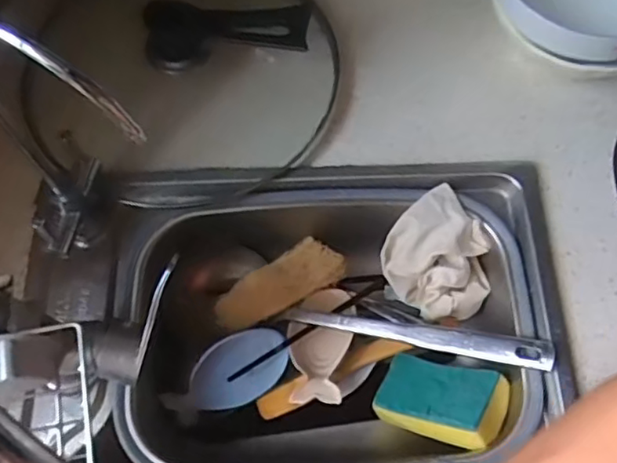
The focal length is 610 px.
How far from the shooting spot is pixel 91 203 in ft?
1.77

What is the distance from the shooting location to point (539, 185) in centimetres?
56.7

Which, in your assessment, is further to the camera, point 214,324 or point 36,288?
point 214,324

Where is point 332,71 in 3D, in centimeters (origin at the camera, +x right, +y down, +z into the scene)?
(2.4, -16.0, 60.7)

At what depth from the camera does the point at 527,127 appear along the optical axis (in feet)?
1.96

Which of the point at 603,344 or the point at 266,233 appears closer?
the point at 603,344

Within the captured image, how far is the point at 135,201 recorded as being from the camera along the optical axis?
54.5 cm

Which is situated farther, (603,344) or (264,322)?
(264,322)

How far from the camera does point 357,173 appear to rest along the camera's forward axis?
56.9cm

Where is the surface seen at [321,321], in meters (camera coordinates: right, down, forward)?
(0.012, 0.085, 0.576)

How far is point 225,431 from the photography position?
1.865 feet

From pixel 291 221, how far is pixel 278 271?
53 millimetres

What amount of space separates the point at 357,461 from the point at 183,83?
1.299 ft

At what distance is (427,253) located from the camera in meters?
0.56

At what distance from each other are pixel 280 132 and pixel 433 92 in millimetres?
158

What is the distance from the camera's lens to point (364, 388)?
581mm

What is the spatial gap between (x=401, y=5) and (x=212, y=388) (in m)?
0.49

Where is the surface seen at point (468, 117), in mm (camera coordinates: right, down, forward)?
(158, -113, 600)

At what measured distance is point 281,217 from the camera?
57.9 cm

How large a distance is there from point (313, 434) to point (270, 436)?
0.130 ft

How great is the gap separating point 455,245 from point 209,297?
0.24 m
